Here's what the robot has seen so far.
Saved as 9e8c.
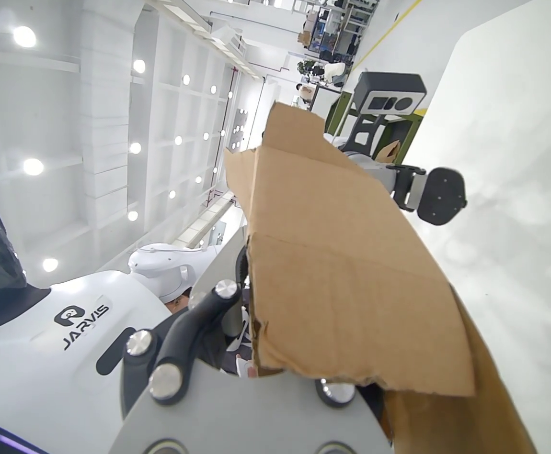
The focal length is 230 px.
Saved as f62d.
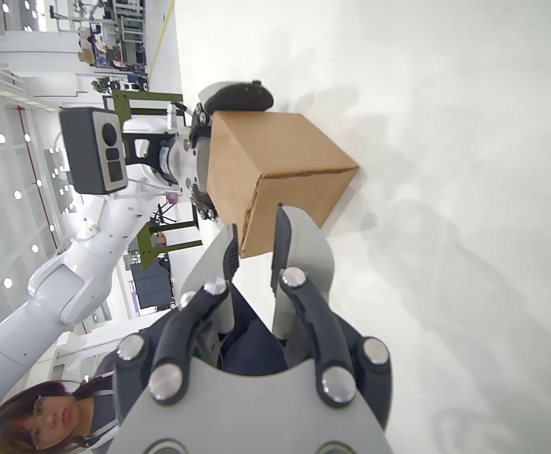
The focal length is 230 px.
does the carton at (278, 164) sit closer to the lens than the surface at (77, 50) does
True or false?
true
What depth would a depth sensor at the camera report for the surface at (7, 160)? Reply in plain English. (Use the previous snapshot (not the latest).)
Seen from the camera, the surface at (7, 160) lies at a depth of 2.66 m.
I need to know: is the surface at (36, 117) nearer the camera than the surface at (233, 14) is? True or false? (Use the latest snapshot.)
false
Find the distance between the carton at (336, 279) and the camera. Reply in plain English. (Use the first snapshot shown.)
Relative to the camera, the carton at (336, 279) sits at a depth of 0.08 m.
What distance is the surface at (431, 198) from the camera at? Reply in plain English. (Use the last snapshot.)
By my estimate, the surface at (431, 198) is 0.13 m from the camera.
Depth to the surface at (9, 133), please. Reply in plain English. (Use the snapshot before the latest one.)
By my estimate, the surface at (9, 133) is 2.59 m from the camera.
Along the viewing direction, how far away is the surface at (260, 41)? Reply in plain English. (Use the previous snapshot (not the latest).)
Along the camera's viewing axis, the surface at (260, 41) is 5.37 m out.
